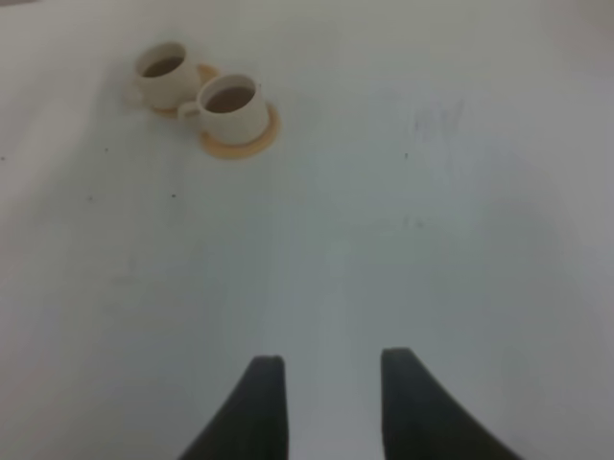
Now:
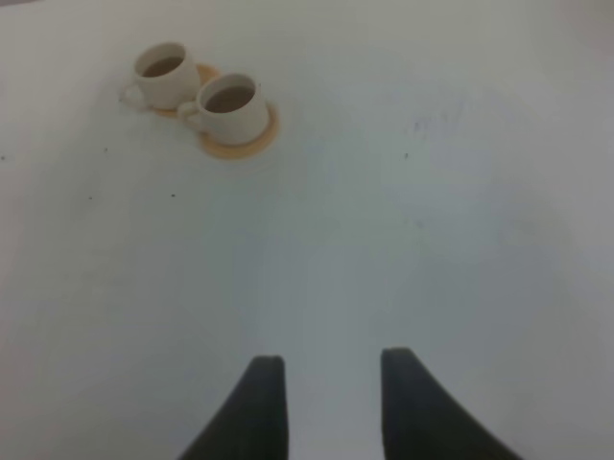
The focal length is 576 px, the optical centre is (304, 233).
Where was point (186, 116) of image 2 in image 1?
[187, 116]
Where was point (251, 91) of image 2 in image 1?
[252, 91]
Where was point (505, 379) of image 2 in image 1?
[505, 379]
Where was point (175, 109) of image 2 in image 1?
[175, 109]
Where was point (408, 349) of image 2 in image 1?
[408, 349]
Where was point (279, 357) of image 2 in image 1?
[279, 357]
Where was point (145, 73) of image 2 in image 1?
[145, 73]
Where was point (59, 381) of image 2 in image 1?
[62, 382]
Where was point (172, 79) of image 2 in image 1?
[172, 79]
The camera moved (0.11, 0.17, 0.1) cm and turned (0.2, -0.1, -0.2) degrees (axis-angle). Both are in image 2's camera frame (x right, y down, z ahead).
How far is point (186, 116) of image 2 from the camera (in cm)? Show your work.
In image 1: (187, 116)
Lens distortion: small
With the camera's turn undone = (187, 116) rotated by (-0.2, 0.1, 0.2) degrees = (189, 118)
Parallax in x = 189 - 186 = 3 px, too small to triangulate
Depth by eye ≈ 48.9 cm
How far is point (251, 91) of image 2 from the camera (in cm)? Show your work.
In image 1: (252, 91)
Lens distortion: small
With the camera's turn undone = (252, 91) rotated by (-0.2, 0.1, 0.2) degrees = (254, 93)
Parallax in x = 254 - 251 = 3 px, too small to triangulate
Depth by eye ≈ 45.5 cm
